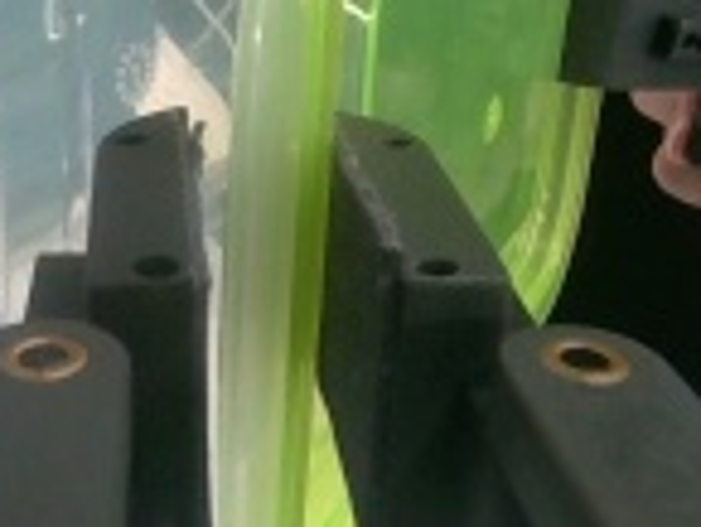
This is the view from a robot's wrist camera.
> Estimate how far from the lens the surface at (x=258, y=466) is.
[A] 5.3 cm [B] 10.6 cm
[B]
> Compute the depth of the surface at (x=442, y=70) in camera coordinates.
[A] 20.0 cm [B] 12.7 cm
[A]
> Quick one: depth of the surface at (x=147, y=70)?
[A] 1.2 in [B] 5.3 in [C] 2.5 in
[B]
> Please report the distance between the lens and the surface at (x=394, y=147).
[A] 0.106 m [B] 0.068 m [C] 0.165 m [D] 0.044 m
[A]
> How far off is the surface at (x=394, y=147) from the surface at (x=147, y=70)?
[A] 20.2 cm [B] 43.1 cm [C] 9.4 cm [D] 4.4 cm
[D]
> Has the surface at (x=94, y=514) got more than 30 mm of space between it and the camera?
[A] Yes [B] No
[A]
